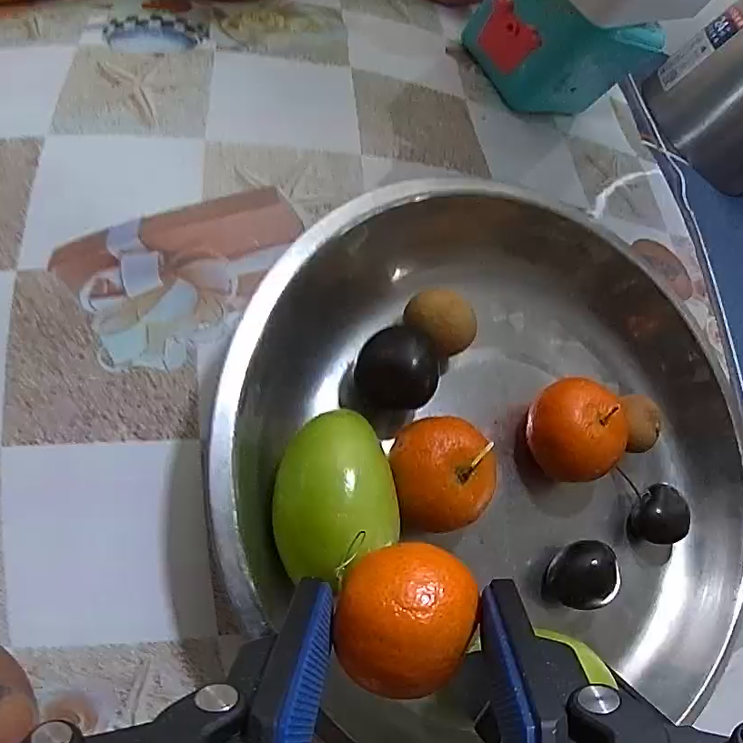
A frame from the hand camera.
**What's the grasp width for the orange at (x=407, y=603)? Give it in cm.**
2.9

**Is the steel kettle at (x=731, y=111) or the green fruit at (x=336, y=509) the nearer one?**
green fruit

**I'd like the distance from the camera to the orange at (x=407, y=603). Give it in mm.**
112

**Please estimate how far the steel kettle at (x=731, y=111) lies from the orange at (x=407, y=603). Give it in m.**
0.419

